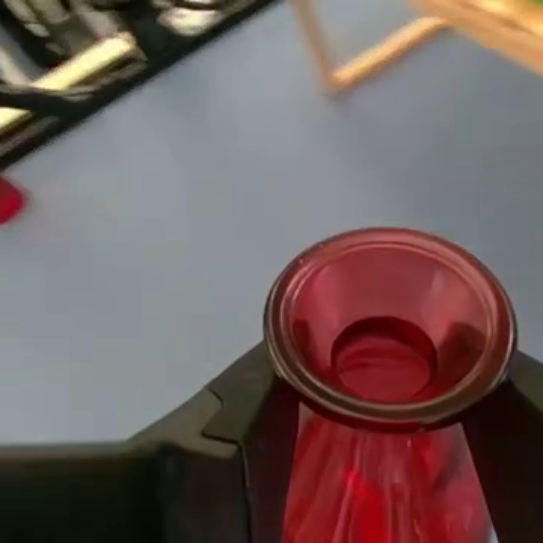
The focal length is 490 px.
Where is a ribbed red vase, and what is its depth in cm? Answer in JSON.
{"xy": [389, 323], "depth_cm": 10.6}
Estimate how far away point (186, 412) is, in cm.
6.7
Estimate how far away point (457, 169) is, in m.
0.38
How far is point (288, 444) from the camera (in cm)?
8.2
